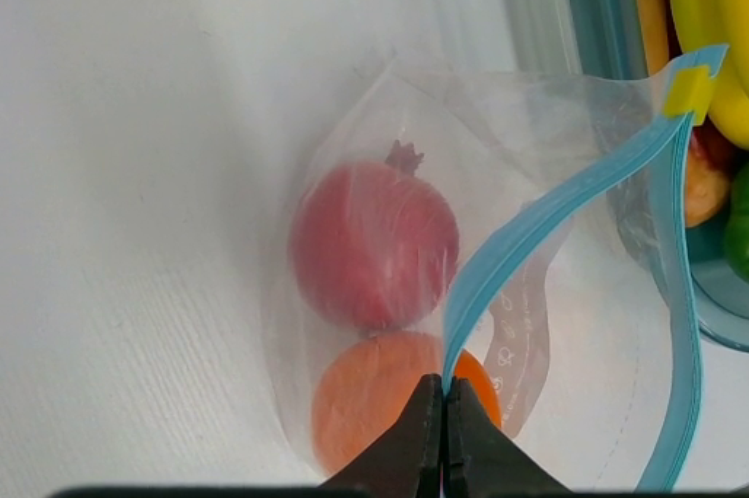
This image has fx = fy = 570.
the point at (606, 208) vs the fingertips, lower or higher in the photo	higher
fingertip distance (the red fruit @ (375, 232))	10.1 centimetres
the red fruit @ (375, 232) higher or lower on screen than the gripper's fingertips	higher
